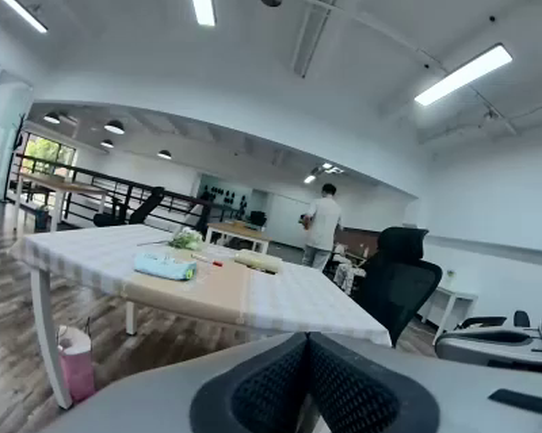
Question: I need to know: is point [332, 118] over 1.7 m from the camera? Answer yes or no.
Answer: yes

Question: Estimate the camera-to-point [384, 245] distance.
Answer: 1.21 m

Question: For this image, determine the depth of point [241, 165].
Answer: 5.64 m

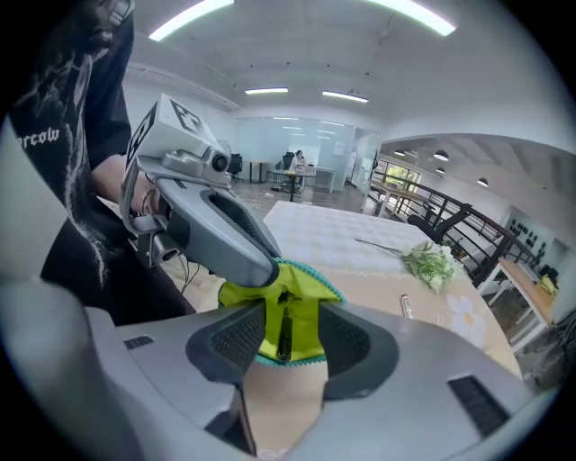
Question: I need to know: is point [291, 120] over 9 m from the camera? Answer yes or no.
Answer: no

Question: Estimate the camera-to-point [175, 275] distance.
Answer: 1.18 m

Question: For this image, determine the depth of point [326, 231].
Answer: 0.46 m

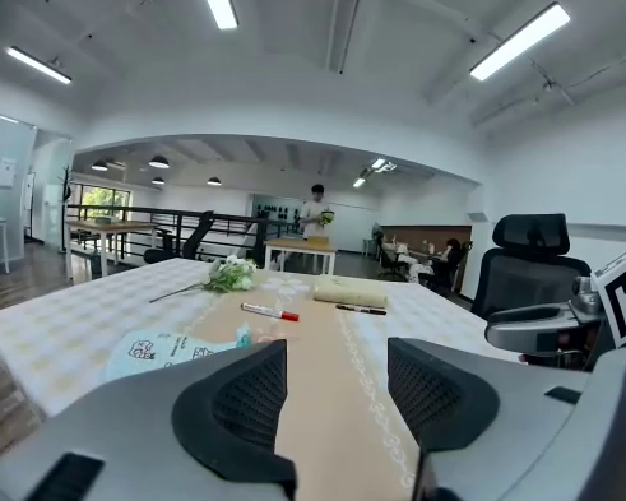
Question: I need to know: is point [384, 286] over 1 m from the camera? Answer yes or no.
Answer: no

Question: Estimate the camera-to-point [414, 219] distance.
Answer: 4.65 m

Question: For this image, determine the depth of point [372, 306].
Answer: 0.56 m

